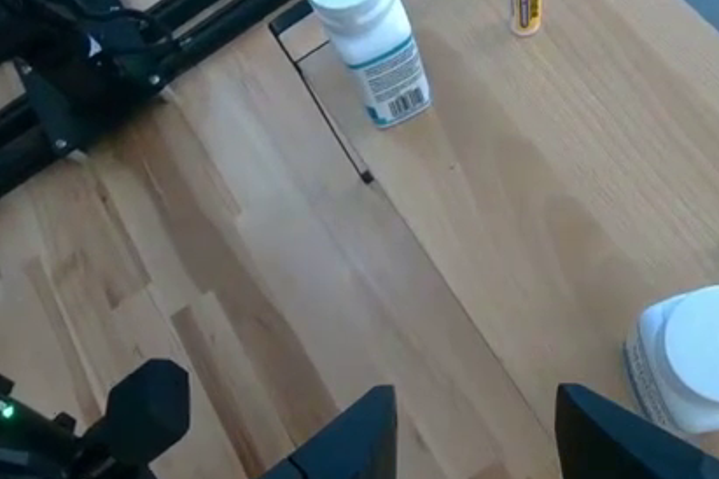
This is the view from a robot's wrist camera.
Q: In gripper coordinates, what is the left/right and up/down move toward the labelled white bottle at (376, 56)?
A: Left 1.5 in, up 2.9 in.
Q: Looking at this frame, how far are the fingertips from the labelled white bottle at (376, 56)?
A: Approximately 8.4 in.
